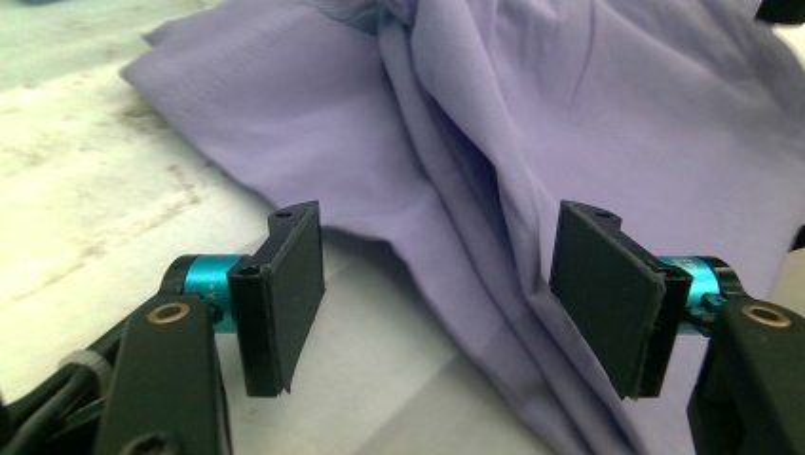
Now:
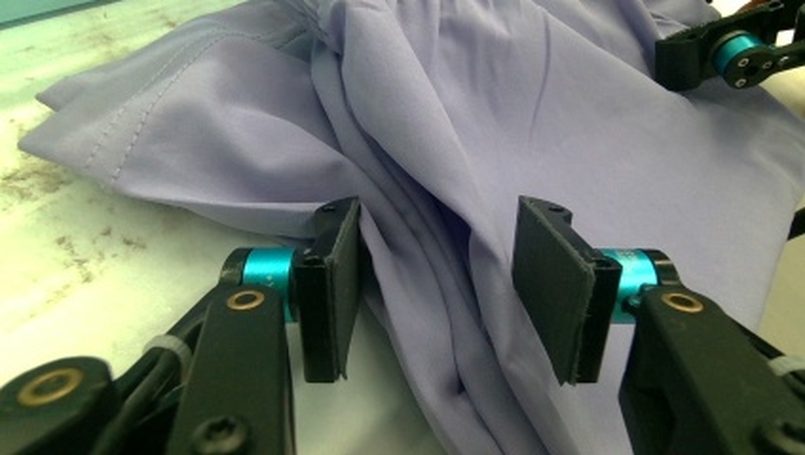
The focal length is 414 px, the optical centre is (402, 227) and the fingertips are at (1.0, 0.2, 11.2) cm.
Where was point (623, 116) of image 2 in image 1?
[660, 98]
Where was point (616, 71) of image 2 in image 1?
[655, 53]
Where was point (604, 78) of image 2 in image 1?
[644, 60]
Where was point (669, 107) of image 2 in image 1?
[707, 91]
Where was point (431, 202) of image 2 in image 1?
[483, 168]
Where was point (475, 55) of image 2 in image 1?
[526, 34]
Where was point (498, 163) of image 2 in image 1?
[539, 134]
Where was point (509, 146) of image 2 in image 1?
[550, 119]
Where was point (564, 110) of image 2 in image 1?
[603, 89]
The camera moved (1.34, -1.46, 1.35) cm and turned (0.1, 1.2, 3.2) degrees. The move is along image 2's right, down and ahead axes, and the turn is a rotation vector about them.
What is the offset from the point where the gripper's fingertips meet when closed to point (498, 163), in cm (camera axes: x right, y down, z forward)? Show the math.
Same point in image 1: (539, 134)
Lens distortion: small
With the camera's turn undone = (539, 134) rotated by (-0.1, -1.2, -3.2) degrees = (524, 128)
Shift in y = 128 − 163 = -35 px
Pixels from centre = 128 − 227 = -99 px
Depth = (focal length × move down − pixels from centre × move ahead) ÷ shift = (414 × (-1.46) − (-99) × 1.35) ÷ (-35) = (-604.44 − (-133.65)) ÷ (-35) = -470.79 ÷ (-35) = 13.5 cm
Right of the camera = (x − centre x) × depth ÷ focal length = (498 − 402) × 13.5 ÷ 414 = 3.1 cm
Down from the camera = (y − centre y) × depth ÷ focal length = (163 − 227) × 13.5 ÷ 414 = -2.1 cm
Offset = (right, down, depth) − fingertips = (3.1, -2.1, 13.5) − (1.0, 0.2, 11.2) = (2.1, -2.3, 2.3) cm
Between the fingers? no
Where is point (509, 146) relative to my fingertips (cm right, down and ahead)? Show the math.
Same point in image 1: (550, 119)
Lens distortion: small
With the camera's turn undone = (550, 119) rotated by (-0.1, -1.2, -3.2) degrees = (534, 113)
Shift in y = 113 − 146 = -33 px
Pixels from centre = 113 − 227 = -114 px
Depth = (focal length × move down − pixels from centre × move ahead) ÷ shift = (414 × (-1.46) − (-114) × 1.35) ÷ (-33) = (-604.44 − (-153.9)) ÷ (-33) = -450.54 ÷ (-33) = 13.7 cm
Right of the camera = (x − centre x) × depth ÷ focal length = (509 − 402) × 13.7 ÷ 414 = 3.5 cm
Down from the camera = (y − centre y) × depth ÷ focal length = (146 − 227) × 13.7 ÷ 414 = -2.7 cm
Offset = (right, down, depth) − fingertips = (3.5, -2.7, 13.7) − (1.0, 0.2, 11.2) = (2.5, -2.9, 2.5) cm
Between the fingers? no
